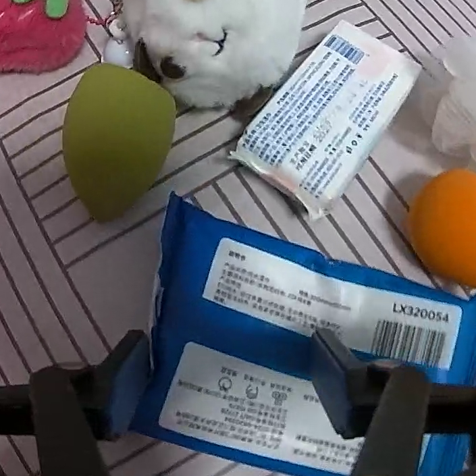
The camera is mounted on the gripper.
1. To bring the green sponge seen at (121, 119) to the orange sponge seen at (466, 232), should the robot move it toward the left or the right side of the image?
right
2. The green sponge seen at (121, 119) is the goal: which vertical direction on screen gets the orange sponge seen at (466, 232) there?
up
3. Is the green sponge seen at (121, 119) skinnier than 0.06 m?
yes
